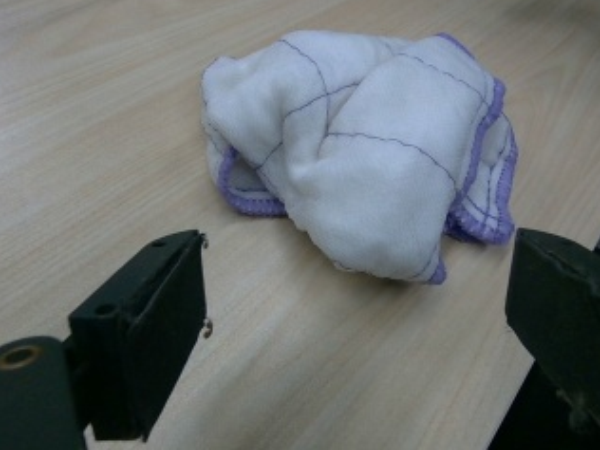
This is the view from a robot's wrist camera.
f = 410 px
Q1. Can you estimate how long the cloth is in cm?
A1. It's about 13.3 centimeters long.

